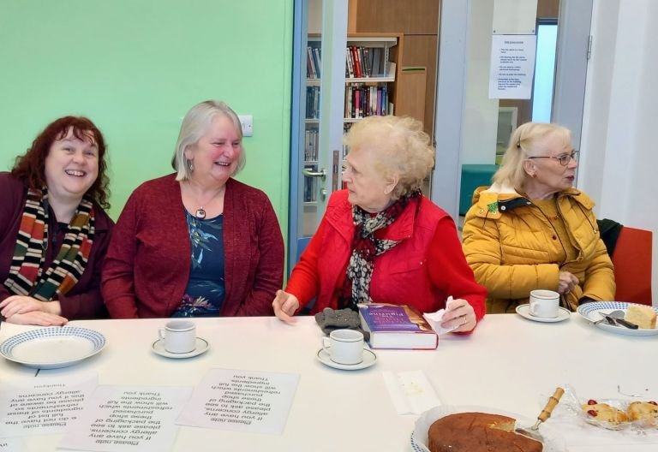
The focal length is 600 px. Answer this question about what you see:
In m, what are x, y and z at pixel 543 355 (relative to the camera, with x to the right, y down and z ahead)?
(0.53, 0.32, 1.50)

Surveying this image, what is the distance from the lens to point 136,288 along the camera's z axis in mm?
2096

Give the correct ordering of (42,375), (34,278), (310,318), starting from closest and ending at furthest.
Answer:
(42,375)
(310,318)
(34,278)

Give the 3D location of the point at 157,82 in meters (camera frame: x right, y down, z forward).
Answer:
(-0.81, -0.67, 2.83)

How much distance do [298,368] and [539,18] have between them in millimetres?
2554

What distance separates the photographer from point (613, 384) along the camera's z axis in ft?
4.42

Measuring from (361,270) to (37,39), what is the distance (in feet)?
6.33

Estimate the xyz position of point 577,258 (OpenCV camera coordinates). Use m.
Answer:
(0.93, 0.12, 2.27)

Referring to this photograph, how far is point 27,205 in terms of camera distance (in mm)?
2066

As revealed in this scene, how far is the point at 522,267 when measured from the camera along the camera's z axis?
2.18 metres

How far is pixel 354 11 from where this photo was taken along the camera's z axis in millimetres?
2930

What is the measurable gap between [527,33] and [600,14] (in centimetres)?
42

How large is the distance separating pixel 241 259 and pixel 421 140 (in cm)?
74

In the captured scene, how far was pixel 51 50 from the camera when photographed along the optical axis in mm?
2750

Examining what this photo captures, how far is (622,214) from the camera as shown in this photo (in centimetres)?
340

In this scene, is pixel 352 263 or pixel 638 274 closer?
pixel 352 263

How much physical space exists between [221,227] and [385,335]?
85 cm

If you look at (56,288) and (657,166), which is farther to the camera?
(657,166)

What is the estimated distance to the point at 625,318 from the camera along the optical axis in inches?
67.1

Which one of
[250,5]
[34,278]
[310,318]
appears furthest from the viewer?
[250,5]

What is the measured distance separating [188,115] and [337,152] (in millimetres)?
768

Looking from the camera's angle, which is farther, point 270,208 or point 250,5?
point 250,5

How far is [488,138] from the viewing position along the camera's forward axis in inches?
125
